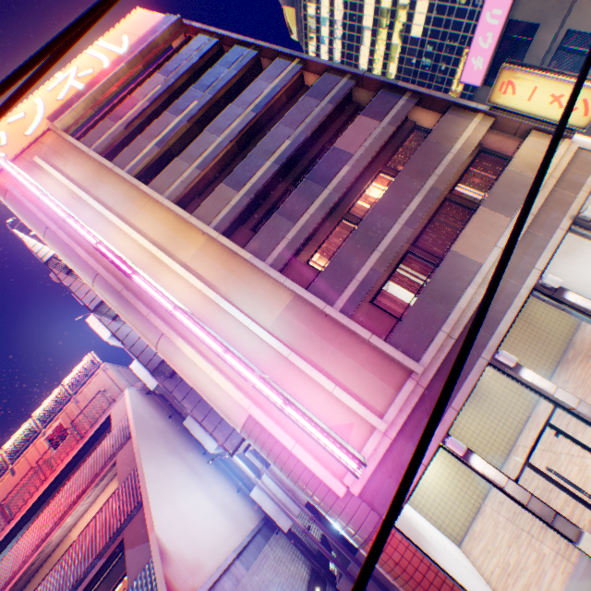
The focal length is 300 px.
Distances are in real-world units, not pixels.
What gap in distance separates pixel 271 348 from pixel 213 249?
191 inches

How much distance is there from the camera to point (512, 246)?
1.37m

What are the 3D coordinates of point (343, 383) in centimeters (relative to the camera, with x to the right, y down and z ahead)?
(151, 274, 918)

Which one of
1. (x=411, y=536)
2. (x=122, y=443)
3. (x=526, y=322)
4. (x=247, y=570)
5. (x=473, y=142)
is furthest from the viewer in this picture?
(x=526, y=322)

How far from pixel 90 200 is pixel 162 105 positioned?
762 centimetres

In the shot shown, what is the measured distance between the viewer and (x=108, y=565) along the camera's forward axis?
10.5 meters

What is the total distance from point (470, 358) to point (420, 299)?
88.0 inches

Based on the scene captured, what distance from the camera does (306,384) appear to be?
9375 mm

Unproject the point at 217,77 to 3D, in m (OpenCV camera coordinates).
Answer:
(-4.22, -11.81, 15.98)

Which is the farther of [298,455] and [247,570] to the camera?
[247,570]

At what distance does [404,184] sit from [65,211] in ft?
44.3

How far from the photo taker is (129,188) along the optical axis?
46.7 ft

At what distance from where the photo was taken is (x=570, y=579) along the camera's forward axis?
24.9ft

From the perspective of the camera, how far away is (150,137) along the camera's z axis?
1513 cm

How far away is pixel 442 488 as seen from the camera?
45.3ft

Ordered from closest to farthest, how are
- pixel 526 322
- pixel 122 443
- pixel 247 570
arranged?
pixel 247 570 < pixel 122 443 < pixel 526 322

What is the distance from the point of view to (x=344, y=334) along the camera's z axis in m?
9.73

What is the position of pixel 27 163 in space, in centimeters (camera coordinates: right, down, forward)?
(-1498, -735, 1650)

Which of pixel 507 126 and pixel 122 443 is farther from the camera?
pixel 122 443

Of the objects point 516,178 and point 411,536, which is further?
point 516,178

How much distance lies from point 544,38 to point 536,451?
21470 mm

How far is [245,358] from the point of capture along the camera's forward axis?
9234mm

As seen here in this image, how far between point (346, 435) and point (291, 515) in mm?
6151
